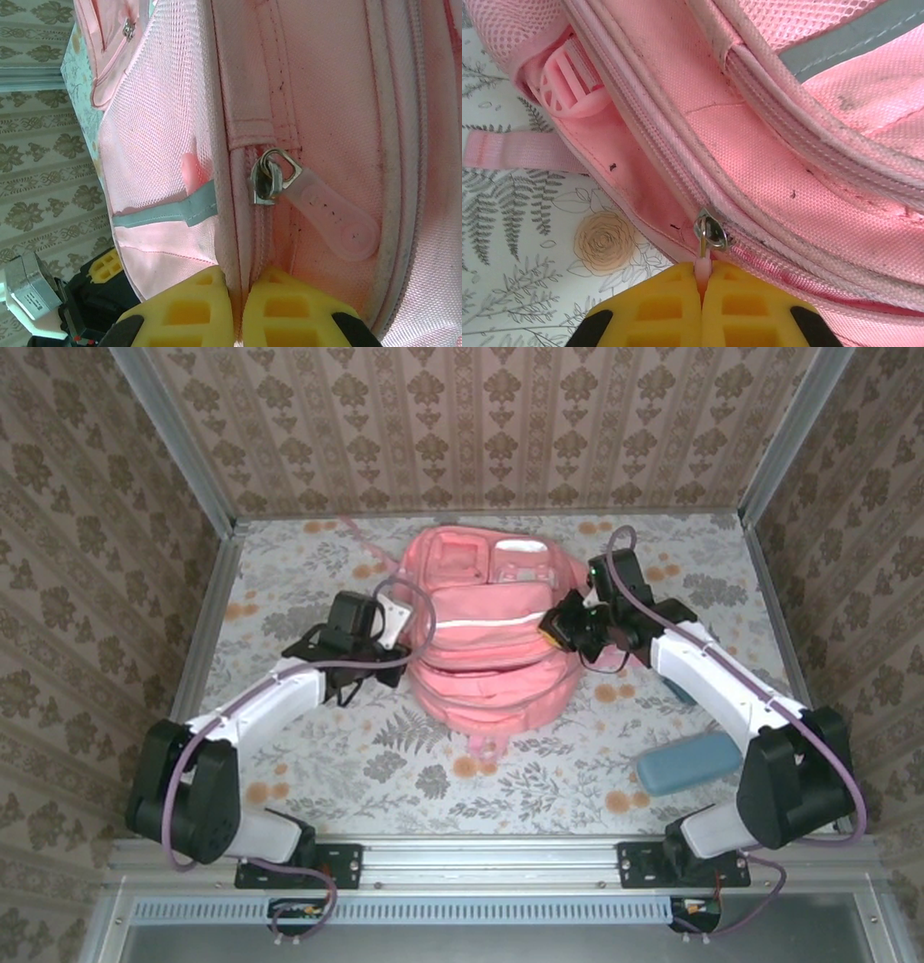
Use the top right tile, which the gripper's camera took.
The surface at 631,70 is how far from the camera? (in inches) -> About 3 in from the camera.
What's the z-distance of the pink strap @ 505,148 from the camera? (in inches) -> Maybe 7 in.
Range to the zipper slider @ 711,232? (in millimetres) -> Depth: 84 mm.
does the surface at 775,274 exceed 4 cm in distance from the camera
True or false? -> True
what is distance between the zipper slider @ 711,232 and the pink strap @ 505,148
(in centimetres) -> ~17 cm
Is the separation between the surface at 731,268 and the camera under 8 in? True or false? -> True
